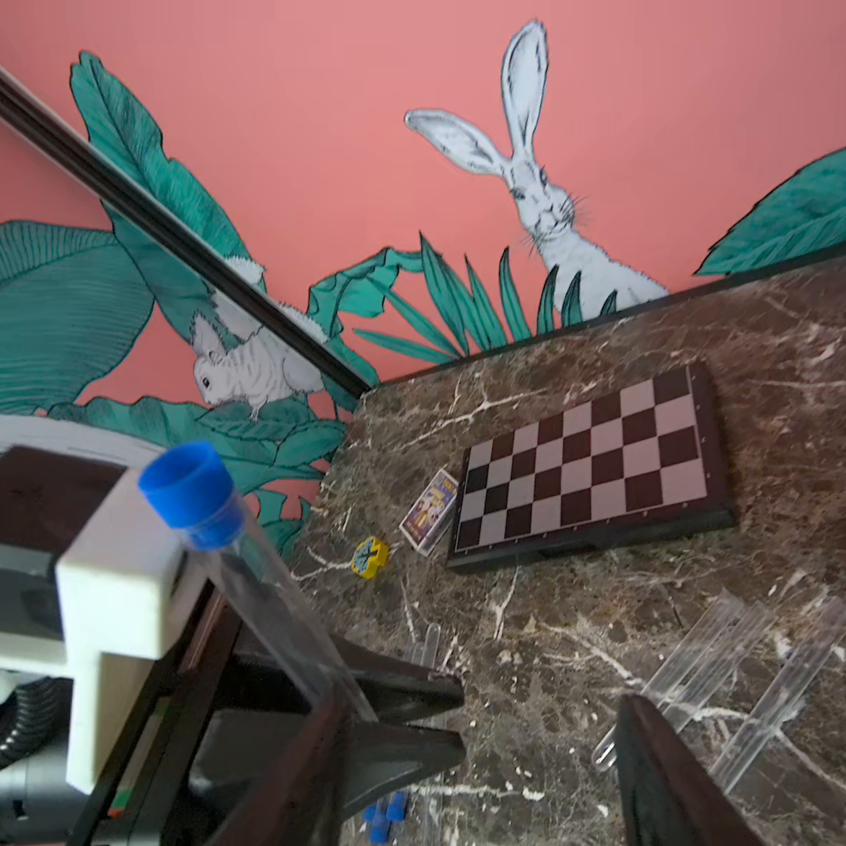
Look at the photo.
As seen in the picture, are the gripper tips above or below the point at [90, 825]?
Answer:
above
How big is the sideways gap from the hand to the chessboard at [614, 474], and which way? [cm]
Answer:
right: 12.2 cm
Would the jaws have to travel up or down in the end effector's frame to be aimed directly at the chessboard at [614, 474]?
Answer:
down
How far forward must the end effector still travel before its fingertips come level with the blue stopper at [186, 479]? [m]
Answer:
0.021 m
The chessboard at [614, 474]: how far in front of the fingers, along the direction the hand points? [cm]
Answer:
31.6 cm
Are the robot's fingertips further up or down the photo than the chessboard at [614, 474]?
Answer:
down
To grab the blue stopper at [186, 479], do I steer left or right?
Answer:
left
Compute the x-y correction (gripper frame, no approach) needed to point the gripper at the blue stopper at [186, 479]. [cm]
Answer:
left: 5.9 cm, then up: 3.8 cm
